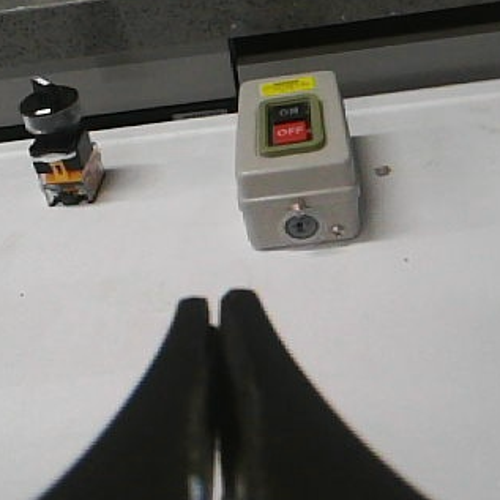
- the grey switch box real width: 6 cm
- measured depth of the grey switch box: 37 cm
